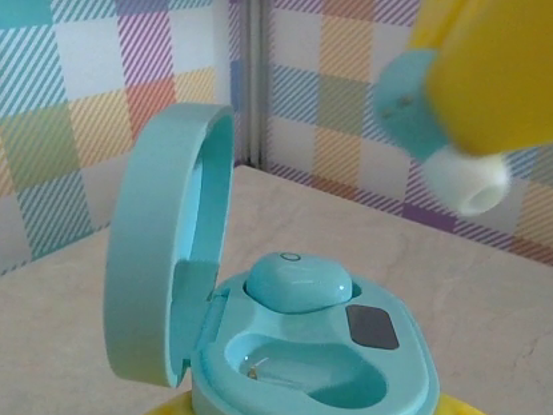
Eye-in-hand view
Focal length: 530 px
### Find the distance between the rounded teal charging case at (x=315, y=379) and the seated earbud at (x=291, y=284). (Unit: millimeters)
20 millimeters

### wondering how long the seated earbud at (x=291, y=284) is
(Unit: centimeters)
2.0 centimeters

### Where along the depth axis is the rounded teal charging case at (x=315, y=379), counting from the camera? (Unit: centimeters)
8.3 centimeters

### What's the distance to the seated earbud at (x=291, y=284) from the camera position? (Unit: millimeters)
97 millimeters

